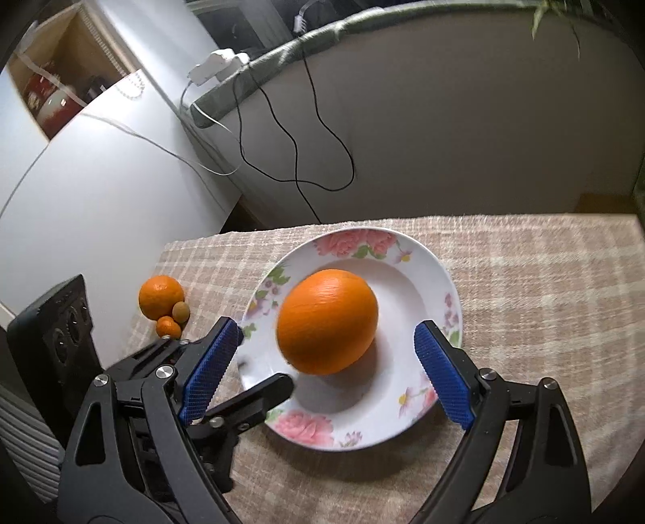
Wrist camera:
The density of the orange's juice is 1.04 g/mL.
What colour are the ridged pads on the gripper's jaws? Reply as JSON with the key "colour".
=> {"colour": "blue"}
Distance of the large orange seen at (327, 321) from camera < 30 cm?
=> yes
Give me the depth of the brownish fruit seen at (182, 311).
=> The brownish fruit seen at (182, 311) sits about 29.7 cm away.
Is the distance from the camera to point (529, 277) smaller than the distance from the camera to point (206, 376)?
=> no
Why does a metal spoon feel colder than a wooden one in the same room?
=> Metal conducts heat away from your hand faster than wood does.
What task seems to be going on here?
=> Picking up or placing an orange
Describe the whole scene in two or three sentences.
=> A black gripper with two jaws reaches over a table covered in a checked beige cloth, where an orange sits on a white plate with pink flowers. A few smaller round fruits lie on the cloth to the left. Behind the table are a pale wall with hanging cables and a white cabinet surface with an open compartment.
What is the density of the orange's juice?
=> The juice has a density of 1.04 g/mL.
